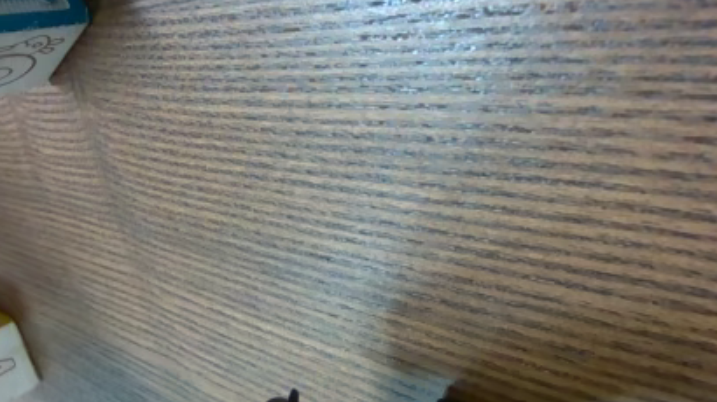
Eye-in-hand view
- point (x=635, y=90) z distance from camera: 6.0 centimetres
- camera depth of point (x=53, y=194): 15.3 centimetres
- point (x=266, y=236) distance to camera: 10.6 centimetres
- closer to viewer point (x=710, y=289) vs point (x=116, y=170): Point (x=710, y=289)
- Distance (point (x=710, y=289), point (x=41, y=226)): 16.7 centimetres
